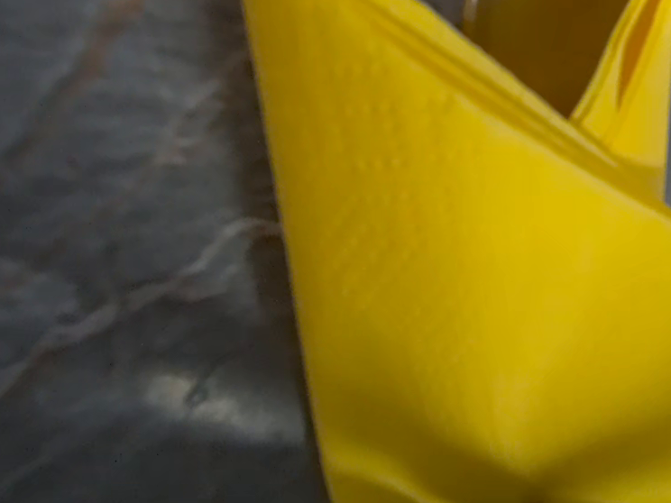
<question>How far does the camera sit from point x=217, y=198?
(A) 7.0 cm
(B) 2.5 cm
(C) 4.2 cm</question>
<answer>(A) 7.0 cm</answer>
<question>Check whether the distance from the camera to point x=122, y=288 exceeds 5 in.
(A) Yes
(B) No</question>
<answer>(B) No</answer>
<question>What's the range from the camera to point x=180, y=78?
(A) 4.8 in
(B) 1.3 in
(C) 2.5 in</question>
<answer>(C) 2.5 in</answer>
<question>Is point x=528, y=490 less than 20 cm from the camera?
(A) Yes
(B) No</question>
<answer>(A) Yes</answer>
